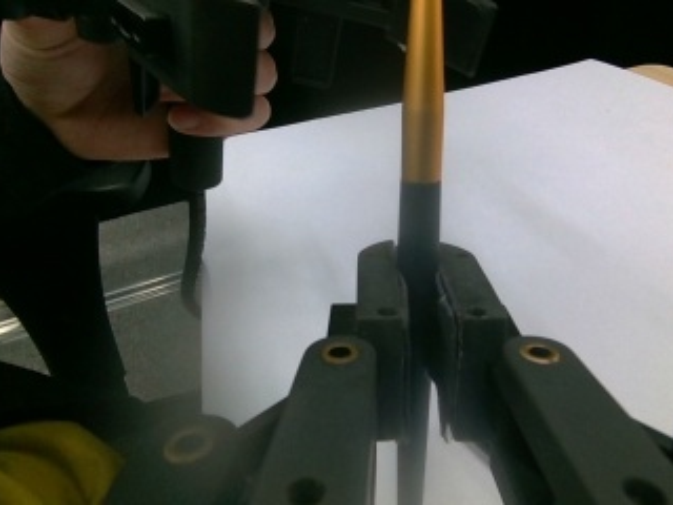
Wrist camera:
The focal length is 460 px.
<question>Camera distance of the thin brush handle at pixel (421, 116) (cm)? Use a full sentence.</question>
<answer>The distance between the lens and the thin brush handle at pixel (421, 116) is 8.6 cm.</answer>
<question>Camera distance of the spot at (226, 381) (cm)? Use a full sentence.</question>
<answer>The distance between the lens and the spot at (226, 381) is 25.6 cm.</answer>
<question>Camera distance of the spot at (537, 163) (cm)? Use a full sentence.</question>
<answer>The distance between the lens and the spot at (537, 163) is 38.3 cm.</answer>
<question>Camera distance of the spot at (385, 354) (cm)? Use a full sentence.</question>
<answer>The distance between the lens and the spot at (385, 354) is 7.7 cm.</answer>
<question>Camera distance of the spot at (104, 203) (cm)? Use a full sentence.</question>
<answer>The distance between the lens and the spot at (104, 203) is 36.1 cm.</answer>
